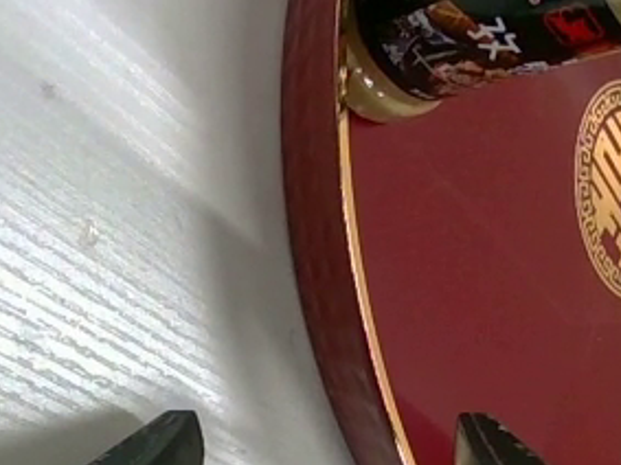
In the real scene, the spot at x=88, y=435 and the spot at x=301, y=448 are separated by 1.9 inches, point to point.
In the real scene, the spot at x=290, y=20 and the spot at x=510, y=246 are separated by 3.4 inches, point to point.
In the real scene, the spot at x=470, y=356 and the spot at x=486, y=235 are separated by 1.2 inches, point to point.
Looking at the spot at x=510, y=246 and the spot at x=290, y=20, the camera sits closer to the spot at x=290, y=20.
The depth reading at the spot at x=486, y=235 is 8.6 inches.
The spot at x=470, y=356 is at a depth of 8.3 inches.
